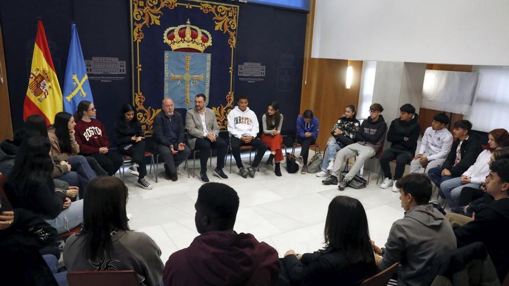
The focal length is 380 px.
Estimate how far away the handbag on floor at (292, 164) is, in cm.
605.5
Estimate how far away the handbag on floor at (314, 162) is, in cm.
614.8
